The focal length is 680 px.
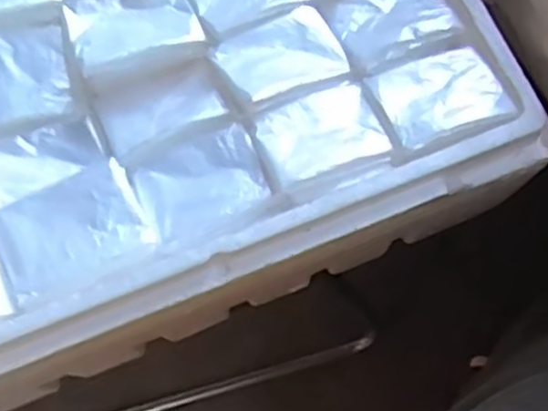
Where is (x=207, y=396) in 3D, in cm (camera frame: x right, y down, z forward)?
(-9.0, 26.1, 93.7)

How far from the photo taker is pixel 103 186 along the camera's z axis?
434mm

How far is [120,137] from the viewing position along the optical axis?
47.3 centimetres

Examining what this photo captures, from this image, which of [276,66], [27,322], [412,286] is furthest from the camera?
[412,286]

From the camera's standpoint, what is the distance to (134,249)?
423 mm

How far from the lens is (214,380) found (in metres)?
0.951

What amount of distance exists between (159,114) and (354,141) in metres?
0.133

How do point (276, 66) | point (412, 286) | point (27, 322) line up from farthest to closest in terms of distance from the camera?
1. point (412, 286)
2. point (276, 66)
3. point (27, 322)

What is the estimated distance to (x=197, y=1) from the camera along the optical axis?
1.633ft

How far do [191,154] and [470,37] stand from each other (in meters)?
0.207

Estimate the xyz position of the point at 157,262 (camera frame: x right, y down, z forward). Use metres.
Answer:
(-0.069, 0.034, 0.418)

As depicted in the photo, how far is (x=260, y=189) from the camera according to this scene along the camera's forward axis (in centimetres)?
43.6

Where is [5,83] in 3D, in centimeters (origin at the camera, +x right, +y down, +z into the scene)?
(-18.1, -8.3, 49.5)

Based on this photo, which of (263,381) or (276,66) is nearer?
(276,66)

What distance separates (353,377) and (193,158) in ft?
1.882

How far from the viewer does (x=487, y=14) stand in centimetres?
45.7

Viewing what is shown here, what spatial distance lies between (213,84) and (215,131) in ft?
0.135

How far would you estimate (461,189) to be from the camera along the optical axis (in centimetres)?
43.4

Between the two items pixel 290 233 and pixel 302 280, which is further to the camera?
pixel 302 280

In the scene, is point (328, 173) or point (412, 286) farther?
point (412, 286)

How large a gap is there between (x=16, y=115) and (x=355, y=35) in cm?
23.7

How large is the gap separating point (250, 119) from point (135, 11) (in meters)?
0.126

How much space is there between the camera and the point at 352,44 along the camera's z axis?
18.69 inches
